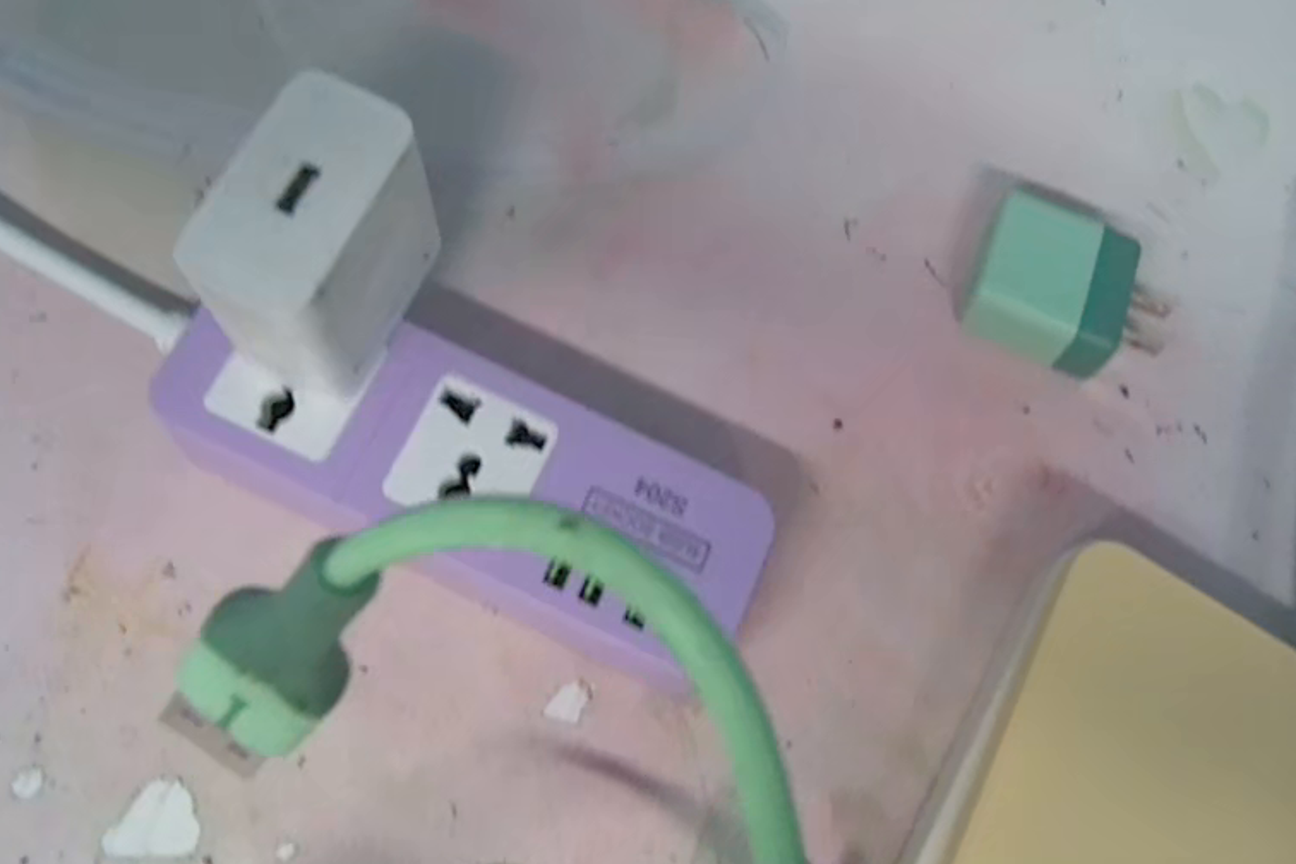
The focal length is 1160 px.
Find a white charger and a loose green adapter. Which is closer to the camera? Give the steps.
White charger: at (316, 227), depth ~ 26.0 cm
Loose green adapter: at (1056, 278), depth ~ 36.2 cm
Depths: 26.0 < 36.2
Closer: white charger
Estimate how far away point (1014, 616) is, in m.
0.338
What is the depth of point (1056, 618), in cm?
31.1
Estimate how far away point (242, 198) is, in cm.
26.0
